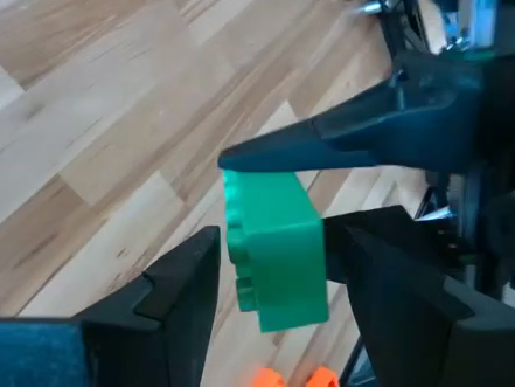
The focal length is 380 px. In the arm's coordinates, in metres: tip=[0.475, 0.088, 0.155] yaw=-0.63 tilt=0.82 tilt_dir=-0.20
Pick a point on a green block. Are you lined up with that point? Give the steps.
Green block: at (277, 247)
Where the gripper would land, going straight down: (288, 246)
Offset right in the picture ≈ -0.013 m
Offset up in the picture ≈ 0.003 m
Picture right, in the arm's axes = (cos(yaw), sin(yaw)) = (cos(-0.63), sin(-0.63)) = (0.808, -0.589)
Picture up, in the arm's axes = (-sin(yaw), cos(yaw)) = (0.589, 0.808)
Move = offset right × picture right + offset up × picture up = -0.013 × (0.808, -0.589) + 0.003 × (0.589, 0.808) = (-0.009, 0.010) m
New position = tip + move = (0.475, 0.088) + (-0.009, 0.010) = (0.466, 0.098) m
Length of the move = √((-0.009)² + 0.010²) = 0.013 m
Lined up (within 0.02 m)? 0.013 < 0.02, so yes
